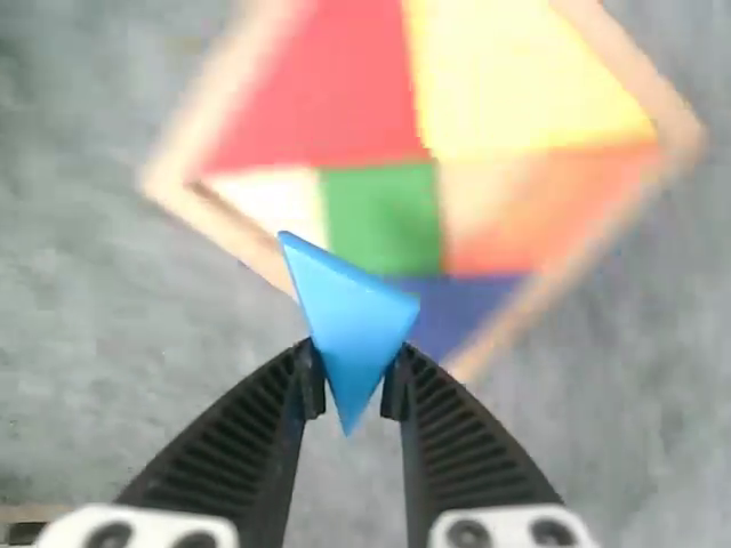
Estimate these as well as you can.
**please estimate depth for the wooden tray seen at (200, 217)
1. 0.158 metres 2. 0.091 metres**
1.

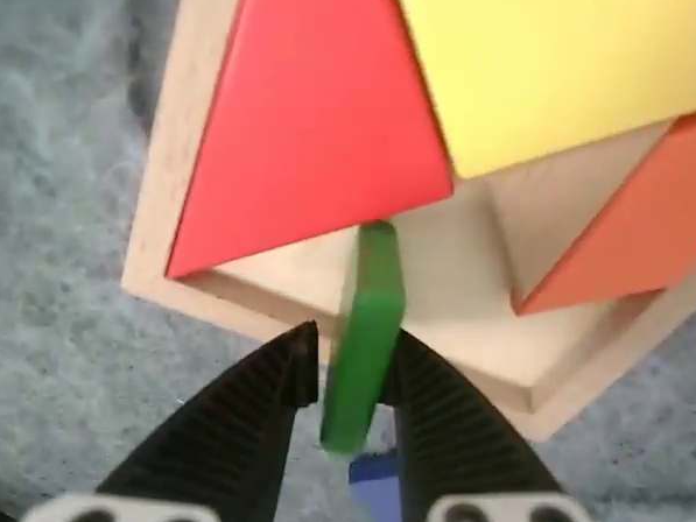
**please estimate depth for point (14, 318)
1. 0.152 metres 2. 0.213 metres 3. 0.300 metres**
1.

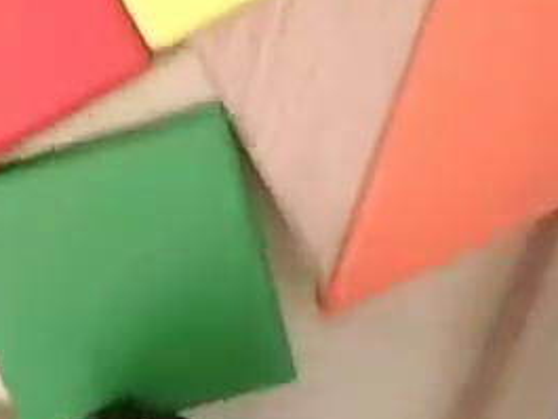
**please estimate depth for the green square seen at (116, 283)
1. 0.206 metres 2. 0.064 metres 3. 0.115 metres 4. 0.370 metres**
3.

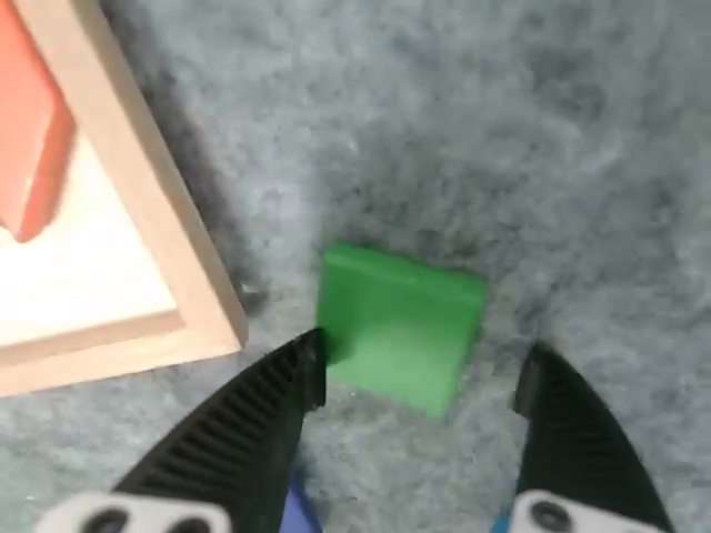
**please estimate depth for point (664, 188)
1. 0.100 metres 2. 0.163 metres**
1.

